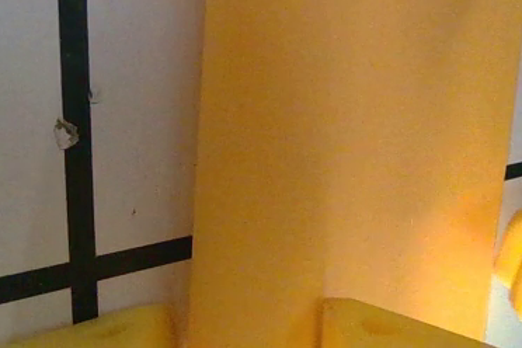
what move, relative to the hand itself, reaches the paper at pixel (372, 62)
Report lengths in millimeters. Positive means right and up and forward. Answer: 25, 35, 31
